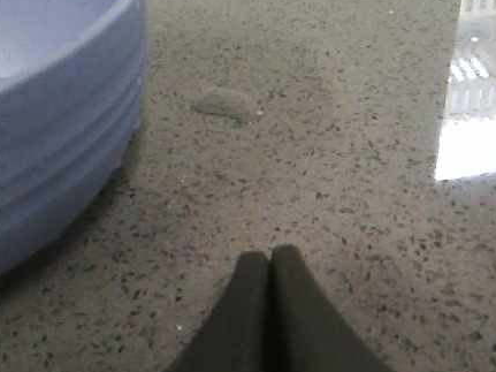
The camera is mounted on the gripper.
Centering the tool tip on the light blue ribbed bowl @ (5, 91) calls for a sideways translation of 50 millimeters to the left.
